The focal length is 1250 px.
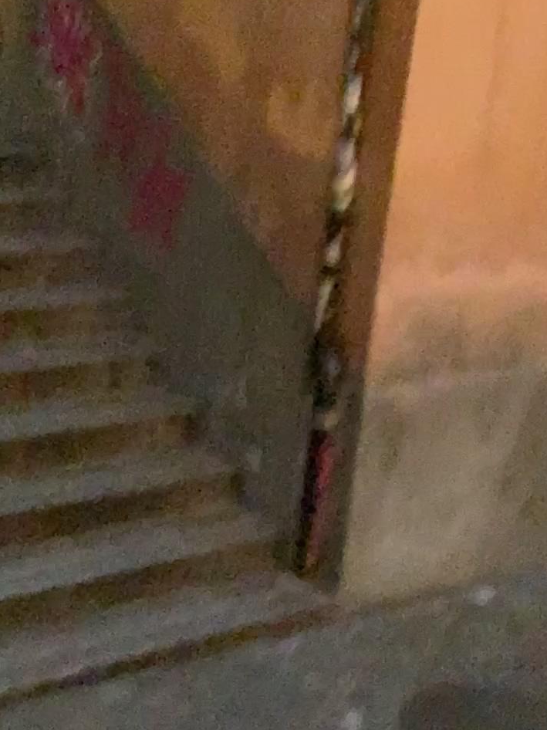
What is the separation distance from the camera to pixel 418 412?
192 inches

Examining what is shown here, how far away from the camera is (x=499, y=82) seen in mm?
4614

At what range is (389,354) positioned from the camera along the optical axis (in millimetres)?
4714

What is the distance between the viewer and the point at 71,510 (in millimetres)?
4773

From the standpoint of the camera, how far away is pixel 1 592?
4.23 metres

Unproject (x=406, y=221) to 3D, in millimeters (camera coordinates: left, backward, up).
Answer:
(-477, -4526, 512)

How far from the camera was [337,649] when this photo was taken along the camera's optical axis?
453cm

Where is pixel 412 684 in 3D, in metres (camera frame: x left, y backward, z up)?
(-0.49, -4.31, -1.11)

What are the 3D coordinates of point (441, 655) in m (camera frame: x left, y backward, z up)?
(-0.62, -4.54, -1.07)

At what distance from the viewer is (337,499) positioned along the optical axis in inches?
190

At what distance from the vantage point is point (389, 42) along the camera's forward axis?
427cm

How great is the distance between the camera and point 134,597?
4.51 meters
